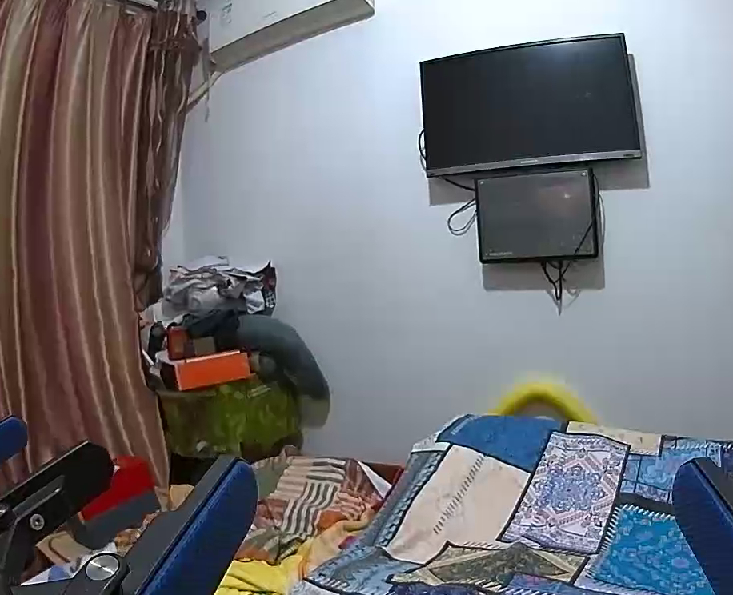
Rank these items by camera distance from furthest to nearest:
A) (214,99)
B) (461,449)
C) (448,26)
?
(214,99) → (448,26) → (461,449)

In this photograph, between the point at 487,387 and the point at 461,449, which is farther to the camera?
the point at 487,387

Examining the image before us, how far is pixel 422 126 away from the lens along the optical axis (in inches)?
68.64

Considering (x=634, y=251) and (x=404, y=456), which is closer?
(x=634, y=251)

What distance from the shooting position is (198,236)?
234.8cm

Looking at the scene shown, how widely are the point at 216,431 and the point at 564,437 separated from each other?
1.290 metres

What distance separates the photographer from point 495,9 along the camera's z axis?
1.560 m

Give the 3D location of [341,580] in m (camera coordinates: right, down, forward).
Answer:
(-0.050, 0.391, 0.612)

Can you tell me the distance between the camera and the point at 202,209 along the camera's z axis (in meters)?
2.328

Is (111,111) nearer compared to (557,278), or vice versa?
(557,278)

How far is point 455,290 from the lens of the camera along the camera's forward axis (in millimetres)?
1734

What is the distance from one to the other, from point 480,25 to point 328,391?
5.130 ft

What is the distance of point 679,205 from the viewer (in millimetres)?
1322

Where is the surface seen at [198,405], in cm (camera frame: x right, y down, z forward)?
(-64.9, 39.5, 177.2)

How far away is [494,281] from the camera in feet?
5.448

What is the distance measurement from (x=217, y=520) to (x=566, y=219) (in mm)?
1524

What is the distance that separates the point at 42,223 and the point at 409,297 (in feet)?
4.948

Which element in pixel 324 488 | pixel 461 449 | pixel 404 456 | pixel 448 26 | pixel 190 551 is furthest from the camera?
pixel 404 456

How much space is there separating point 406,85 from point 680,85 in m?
0.995

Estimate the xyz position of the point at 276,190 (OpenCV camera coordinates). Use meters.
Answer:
(-0.398, -0.459, 2.093)

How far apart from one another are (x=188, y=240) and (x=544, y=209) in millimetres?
1724

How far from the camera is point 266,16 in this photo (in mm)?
1901

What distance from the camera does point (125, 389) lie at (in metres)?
1.835
